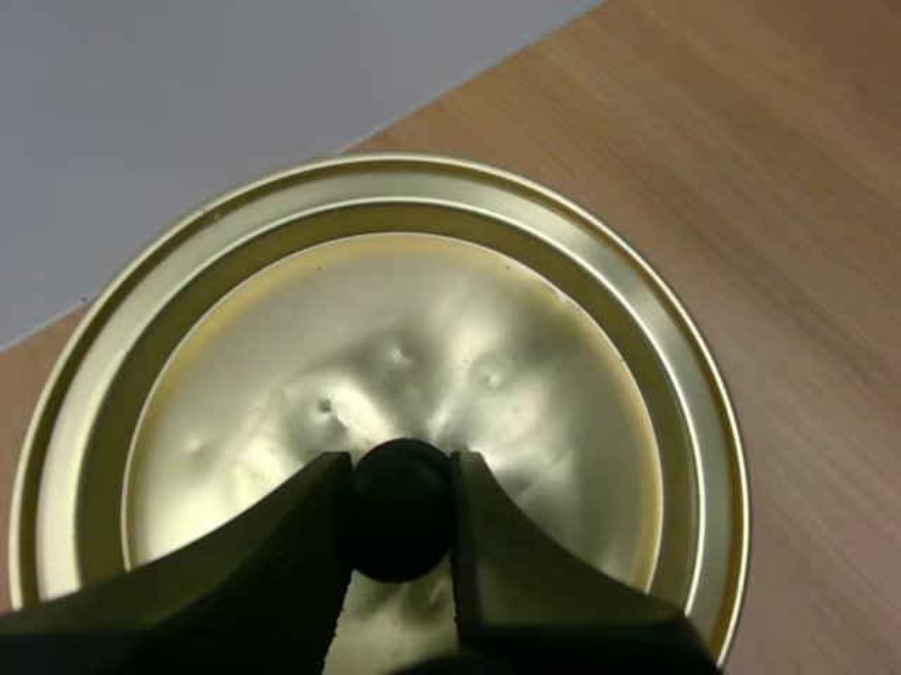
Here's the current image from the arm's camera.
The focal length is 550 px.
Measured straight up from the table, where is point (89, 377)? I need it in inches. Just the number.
6.2

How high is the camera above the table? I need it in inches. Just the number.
11.3

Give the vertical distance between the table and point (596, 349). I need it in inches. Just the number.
5.4

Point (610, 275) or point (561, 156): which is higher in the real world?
point (610, 275)

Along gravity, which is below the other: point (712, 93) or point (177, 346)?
point (712, 93)

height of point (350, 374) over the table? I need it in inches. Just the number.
5.5

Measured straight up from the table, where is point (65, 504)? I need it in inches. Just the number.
6.0

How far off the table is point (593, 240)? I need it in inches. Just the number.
5.9

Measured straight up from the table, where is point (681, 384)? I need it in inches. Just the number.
5.6

